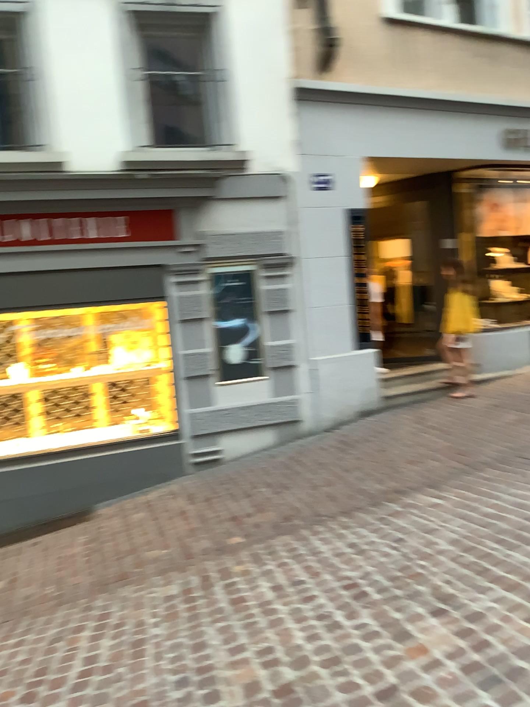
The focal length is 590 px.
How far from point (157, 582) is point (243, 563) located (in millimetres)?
528

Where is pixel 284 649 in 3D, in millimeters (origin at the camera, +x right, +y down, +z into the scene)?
(90, 1320, 2561)

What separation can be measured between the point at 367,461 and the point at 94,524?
219 cm

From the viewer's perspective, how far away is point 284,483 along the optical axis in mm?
4621

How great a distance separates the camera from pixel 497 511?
3.46 meters

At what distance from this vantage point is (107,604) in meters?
3.40

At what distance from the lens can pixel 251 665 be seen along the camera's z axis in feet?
8.23

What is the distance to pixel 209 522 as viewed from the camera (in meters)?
4.19

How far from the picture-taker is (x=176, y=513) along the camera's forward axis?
14.3 feet

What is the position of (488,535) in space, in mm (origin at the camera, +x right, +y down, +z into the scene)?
(1222, 1032, 3197)

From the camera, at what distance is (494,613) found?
2535 millimetres

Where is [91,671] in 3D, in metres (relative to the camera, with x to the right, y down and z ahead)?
(-0.80, 1.51, 2.73)

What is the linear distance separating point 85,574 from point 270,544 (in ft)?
4.07

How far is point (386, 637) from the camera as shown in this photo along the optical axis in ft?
8.20

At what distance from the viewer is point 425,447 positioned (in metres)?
4.92
